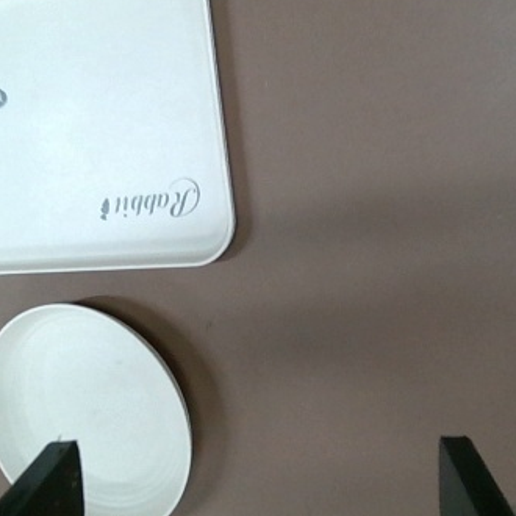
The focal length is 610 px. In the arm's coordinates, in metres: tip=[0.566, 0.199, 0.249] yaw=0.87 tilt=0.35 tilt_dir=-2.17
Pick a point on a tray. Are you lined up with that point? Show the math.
Tray: pixel (64, 110)
Spot straight below the gripper: (410, 265)
Gap right in the picture: about -0.260 m
Gap up in the picture: about 0.106 m
Picture right, in the arm's axes = (cos(yaw), sin(yaw)) = (cos(0.87), sin(0.87)) = (0.645, 0.764)
Picture up, in the arm's axes = (-sin(yaw), cos(yaw)) = (-0.764, 0.645)
Move = gap right * picture right + gap up * picture up = -0.260 * (0.645, 0.764) + 0.106 * (-0.764, 0.645) = (-0.249, -0.130) m
Target = tip + move = (0.566, 0.199) + (-0.249, -0.130) = (0.317, 0.069) m
Distance to move = sqrt((-0.249)^2 + (-0.130)^2) = 0.281 m
Lined up (within 0.02 m)? 0.281 >= 0.02, so no
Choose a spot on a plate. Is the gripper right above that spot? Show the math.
Plate: pixel (86, 419)
Spot straight below the gripper: (410, 265)
Gap right in the picture: about -0.262 m
Gap up in the picture: about -0.144 m
Picture right, in the arm's axes = (cos(yaw), sin(yaw)) = (cos(0.87), sin(0.87)) = (0.645, 0.764)
Picture up, in the arm's axes = (-sin(yaw), cos(yaw)) = (-0.764, 0.645)
Move = gap right * picture right + gap up * picture up = -0.262 * (0.645, 0.764) + (-0.144) * (-0.764, 0.645) = (-0.059, -0.293) m
Target = tip + move = (0.566, 0.199) + (-0.059, -0.293) = (0.507, -0.094) m
Distance to move = sqrt((-0.059)^2 + (-0.293)^2) = 0.299 m
Lined up (within 0.02 m)? 0.299 >= 0.02, so no
